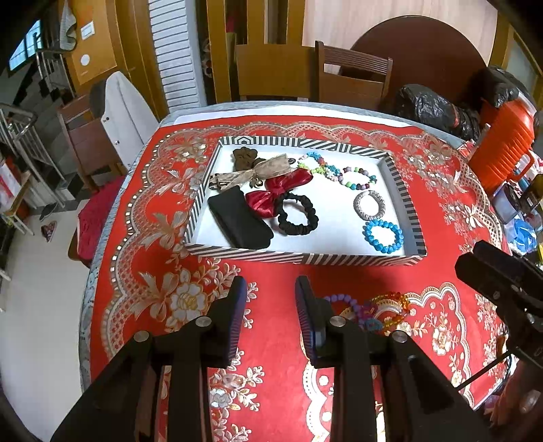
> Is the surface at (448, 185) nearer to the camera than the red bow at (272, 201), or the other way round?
the red bow at (272, 201)
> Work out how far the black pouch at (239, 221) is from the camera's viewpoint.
25.9 centimeters
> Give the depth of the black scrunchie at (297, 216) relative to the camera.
30.5 centimeters
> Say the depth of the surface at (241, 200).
28.4 centimeters
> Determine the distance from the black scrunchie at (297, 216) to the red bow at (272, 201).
4.4 centimeters
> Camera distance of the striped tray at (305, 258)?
24.5 centimeters
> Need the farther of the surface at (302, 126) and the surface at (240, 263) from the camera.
the surface at (302, 126)
